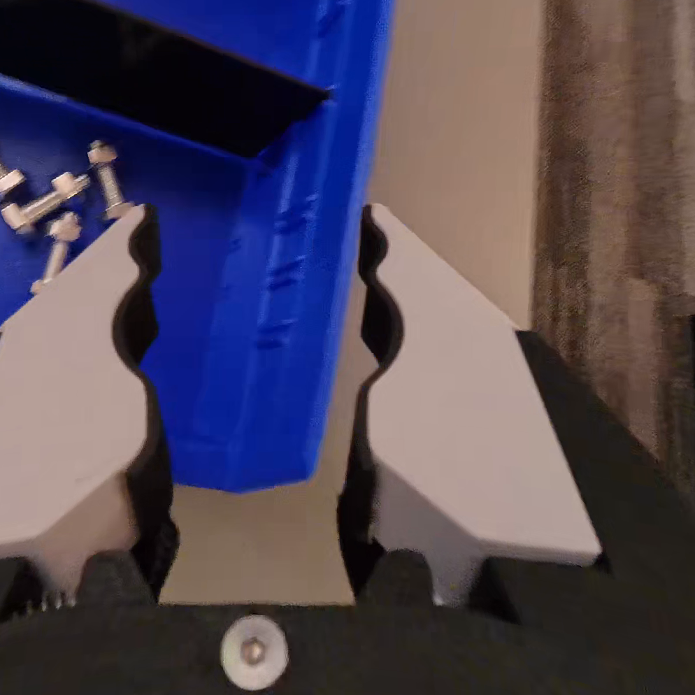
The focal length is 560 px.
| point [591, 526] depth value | 7.3 cm. |
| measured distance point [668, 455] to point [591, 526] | 151.6 cm. |
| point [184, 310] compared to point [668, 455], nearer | Point [184, 310]. |
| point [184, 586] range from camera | 24.7 cm. |
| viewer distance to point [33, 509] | 6.3 cm. |
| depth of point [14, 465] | 6.7 cm. |
